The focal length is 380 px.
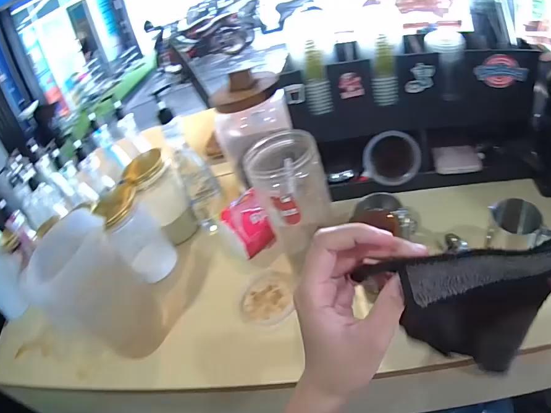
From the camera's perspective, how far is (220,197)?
0.709m

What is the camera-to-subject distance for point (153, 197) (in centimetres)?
65.5

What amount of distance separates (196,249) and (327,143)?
0.303 meters

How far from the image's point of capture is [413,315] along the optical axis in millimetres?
358

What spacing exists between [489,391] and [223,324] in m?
0.436

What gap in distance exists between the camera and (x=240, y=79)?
635 millimetres

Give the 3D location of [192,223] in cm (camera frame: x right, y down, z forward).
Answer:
(-16.1, 2.7, 71.7)

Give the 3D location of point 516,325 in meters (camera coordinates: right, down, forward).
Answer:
(0.209, 0.103, 0.273)

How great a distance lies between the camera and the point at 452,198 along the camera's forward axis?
610 mm

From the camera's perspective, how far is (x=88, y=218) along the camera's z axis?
472 mm

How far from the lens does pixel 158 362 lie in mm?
536

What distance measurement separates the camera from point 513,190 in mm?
578

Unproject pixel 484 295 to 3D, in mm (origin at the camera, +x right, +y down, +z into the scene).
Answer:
(175, 74, 278)

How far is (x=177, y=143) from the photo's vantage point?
0.612 m
